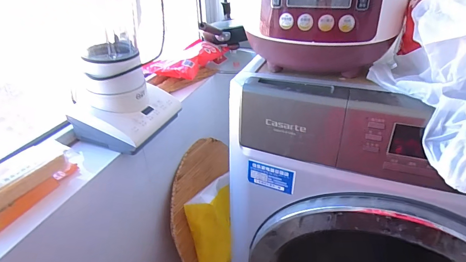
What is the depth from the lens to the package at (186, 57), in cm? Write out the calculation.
Edge pixels: (143, 70), (228, 49)
Real size across the line of sight ≈ 34.1 cm
Size in pixels = √((228 − 143)² + (70 − 49)²) = 88 px
Focal length ≈ 300 px
Depth = focal length × real size / size in pixels = 300 × 34.1 / 88 = 116.2 cm
